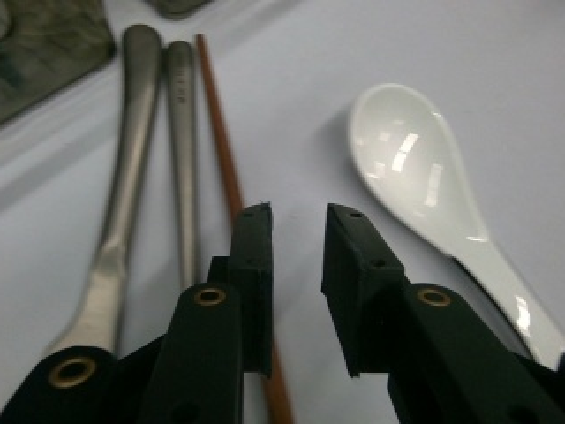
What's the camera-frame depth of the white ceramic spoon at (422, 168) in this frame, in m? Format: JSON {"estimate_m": 0.150}
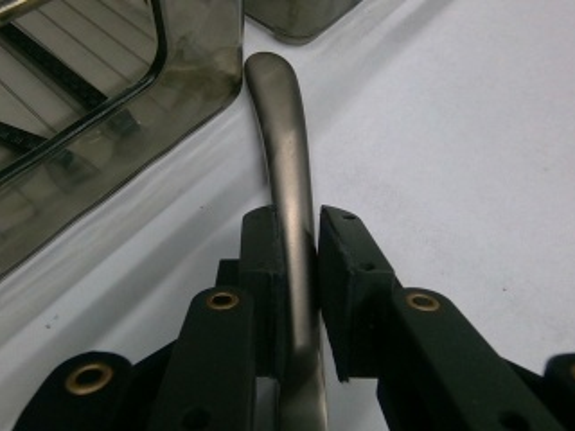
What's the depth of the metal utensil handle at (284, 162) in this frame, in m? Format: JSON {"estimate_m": 0.111}
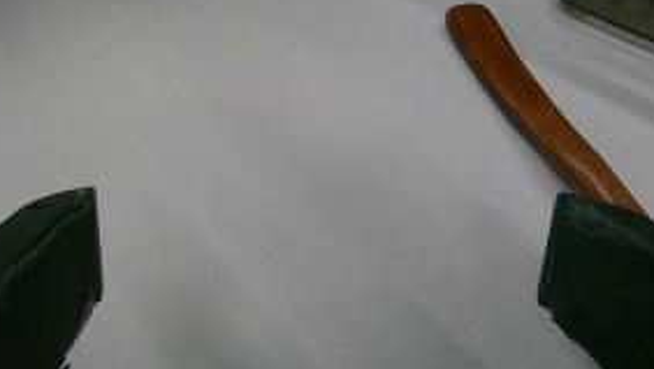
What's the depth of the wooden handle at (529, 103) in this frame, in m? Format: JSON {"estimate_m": 0.162}
